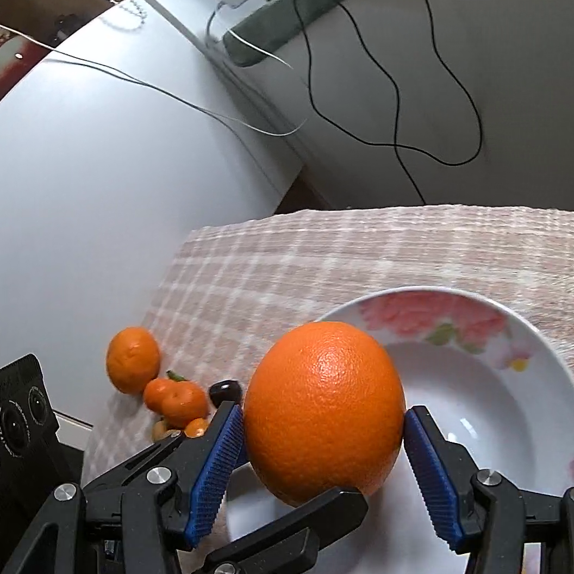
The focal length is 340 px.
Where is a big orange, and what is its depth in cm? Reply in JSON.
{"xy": [323, 407], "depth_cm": 10.2}
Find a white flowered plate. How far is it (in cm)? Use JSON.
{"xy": [507, 417], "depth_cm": 12.3}
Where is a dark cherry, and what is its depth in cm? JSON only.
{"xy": [224, 391], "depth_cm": 23.1}
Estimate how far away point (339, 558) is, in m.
0.137
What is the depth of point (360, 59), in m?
0.348
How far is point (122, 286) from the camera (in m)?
0.430
